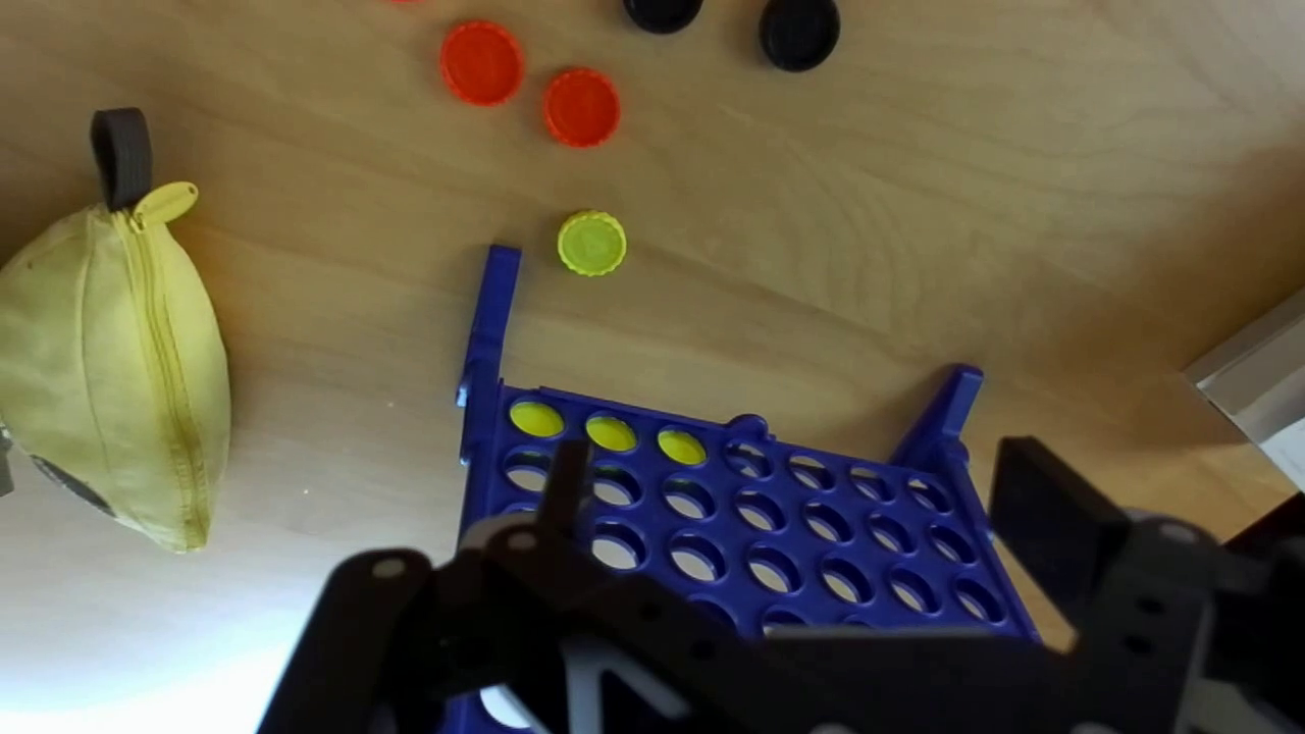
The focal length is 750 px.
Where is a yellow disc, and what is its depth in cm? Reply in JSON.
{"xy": [591, 236], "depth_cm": 34.8}
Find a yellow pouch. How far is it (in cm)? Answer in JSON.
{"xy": [115, 388], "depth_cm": 32.6}
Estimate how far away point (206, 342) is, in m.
0.347
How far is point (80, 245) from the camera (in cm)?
29.5
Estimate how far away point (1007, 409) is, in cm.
45.1
